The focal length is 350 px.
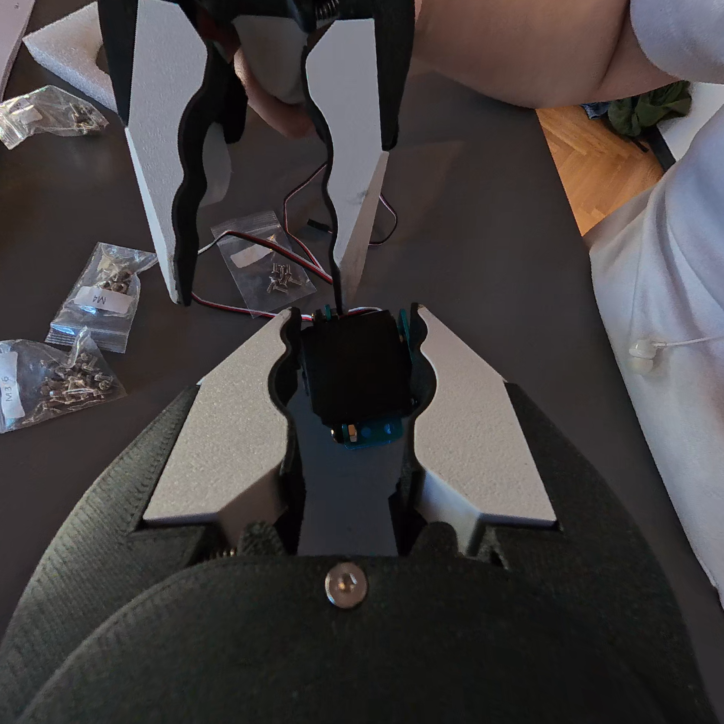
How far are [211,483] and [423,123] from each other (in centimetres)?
30.3

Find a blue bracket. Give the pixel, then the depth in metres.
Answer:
(373,436), 0.141 metres

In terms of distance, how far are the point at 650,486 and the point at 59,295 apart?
1.136 ft

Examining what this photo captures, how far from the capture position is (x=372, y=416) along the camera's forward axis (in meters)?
0.134

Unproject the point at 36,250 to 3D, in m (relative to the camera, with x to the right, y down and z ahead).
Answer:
(-0.178, -0.061, 0.184)

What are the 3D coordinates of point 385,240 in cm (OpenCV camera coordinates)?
(1.5, -8.2, 22.9)

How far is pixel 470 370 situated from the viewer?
9.8 centimetres

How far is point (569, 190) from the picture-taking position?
5.324ft

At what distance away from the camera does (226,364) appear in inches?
3.95

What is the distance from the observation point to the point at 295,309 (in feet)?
0.435

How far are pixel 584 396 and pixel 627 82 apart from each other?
0.261 meters

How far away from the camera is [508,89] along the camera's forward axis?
0.263 meters

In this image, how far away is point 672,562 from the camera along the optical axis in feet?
0.656

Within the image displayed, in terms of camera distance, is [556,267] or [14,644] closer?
[14,644]

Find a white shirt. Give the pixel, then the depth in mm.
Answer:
(684, 331), 189 mm

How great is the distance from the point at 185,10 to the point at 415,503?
6.84 inches

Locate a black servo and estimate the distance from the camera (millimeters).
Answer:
(355, 366), 138 millimeters

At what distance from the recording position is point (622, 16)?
232mm

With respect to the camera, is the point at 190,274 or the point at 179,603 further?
the point at 190,274

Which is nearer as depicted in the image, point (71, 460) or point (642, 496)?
point (71, 460)

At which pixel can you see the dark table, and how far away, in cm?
(481, 240), 24.4 cm
